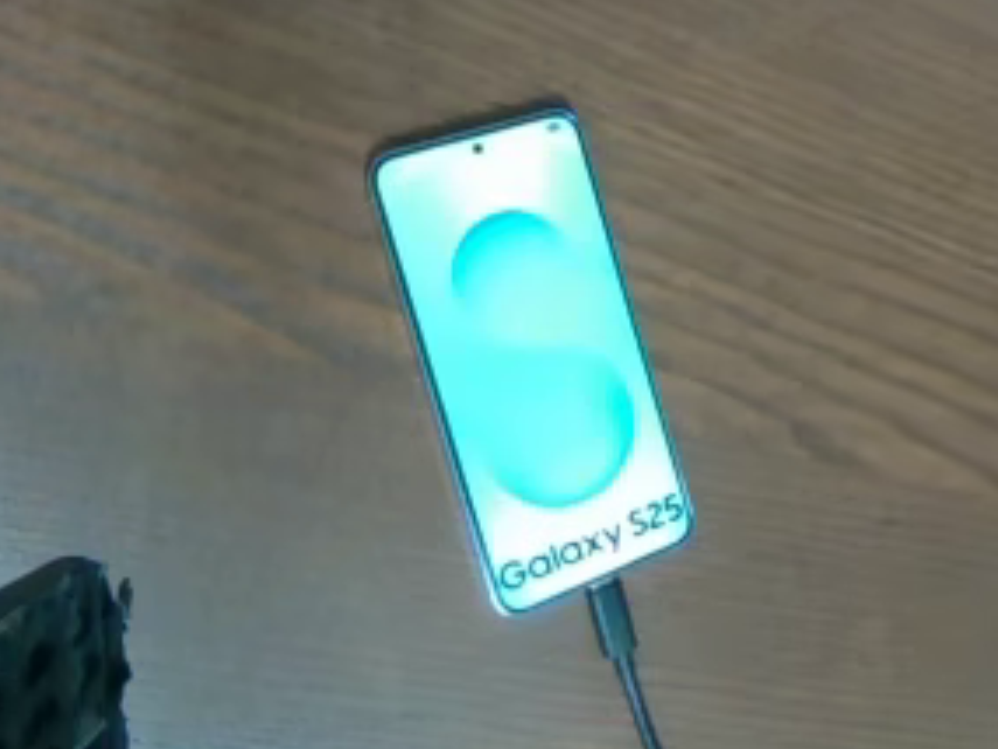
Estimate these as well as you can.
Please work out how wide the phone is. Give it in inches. About 2.7 inches.
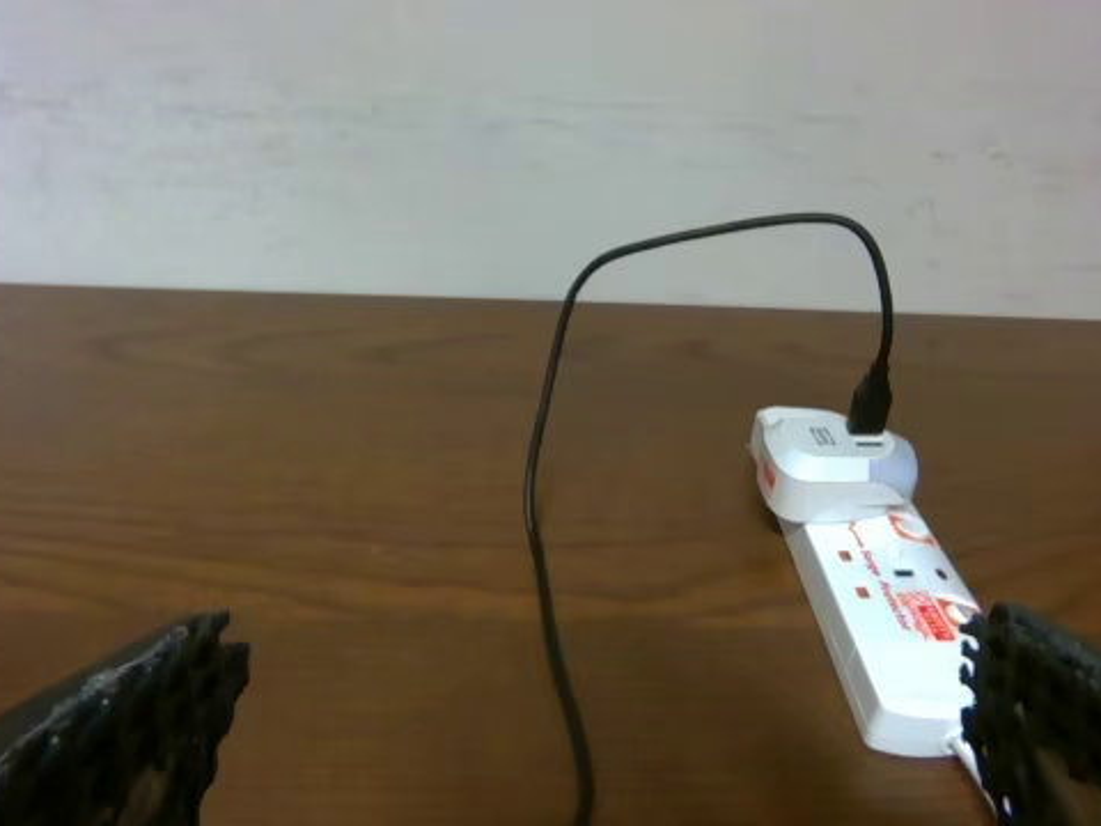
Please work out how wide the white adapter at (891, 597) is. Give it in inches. About 2.5 inches.
